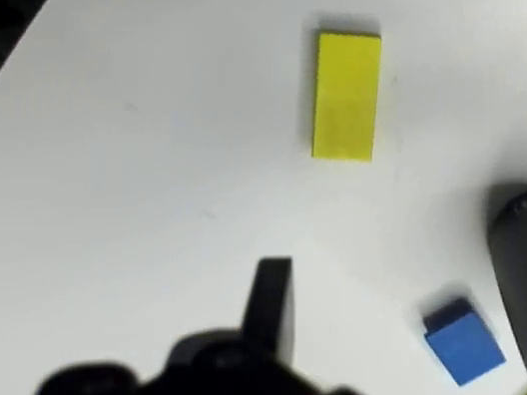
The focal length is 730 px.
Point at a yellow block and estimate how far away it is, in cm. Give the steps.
Pixel: (347, 80)
Endpoints: (342, 158), (350, 35)
Size in pixels = sqrt((350 - 342)^2 + (158 - 35)^2) = 123 px
Real size: about 5.8 cm
Depth = focal length * real size / size in pixels = 730 * 5.8 / 123 = 34.4 cm
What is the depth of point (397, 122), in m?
0.362
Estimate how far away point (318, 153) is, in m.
0.354
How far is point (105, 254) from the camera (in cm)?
38.2
